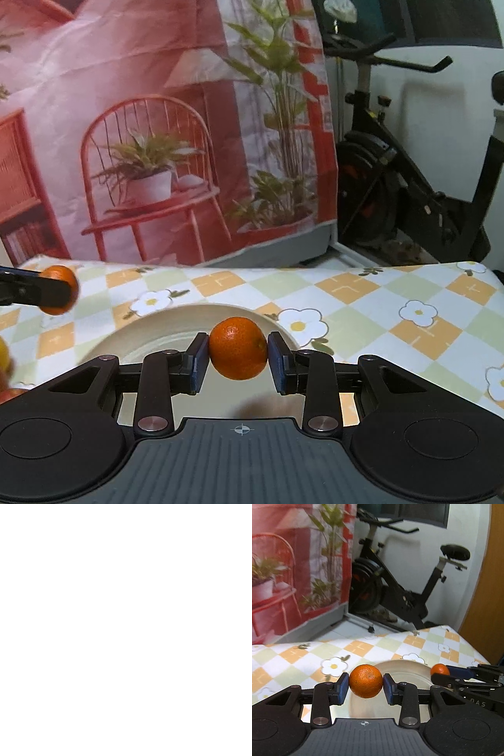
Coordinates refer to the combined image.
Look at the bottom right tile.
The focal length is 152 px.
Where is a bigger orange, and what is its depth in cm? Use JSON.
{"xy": [365, 681], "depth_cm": 14.3}
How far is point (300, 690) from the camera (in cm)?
9.2
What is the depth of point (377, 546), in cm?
102.1
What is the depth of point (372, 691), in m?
0.143
